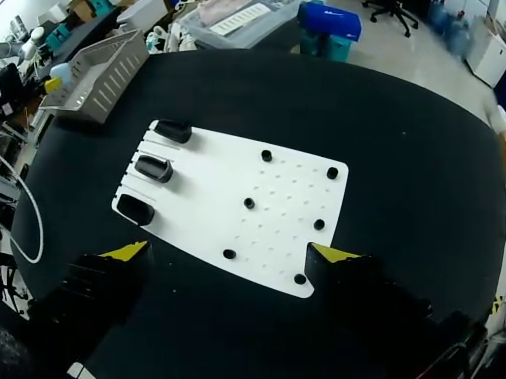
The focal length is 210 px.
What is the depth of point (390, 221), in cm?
18.8
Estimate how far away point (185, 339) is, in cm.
19.4
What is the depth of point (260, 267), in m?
0.20
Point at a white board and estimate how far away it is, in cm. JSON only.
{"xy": [201, 217], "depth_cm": 24.4}
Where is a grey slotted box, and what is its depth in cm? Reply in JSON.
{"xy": [106, 66], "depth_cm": 33.8}
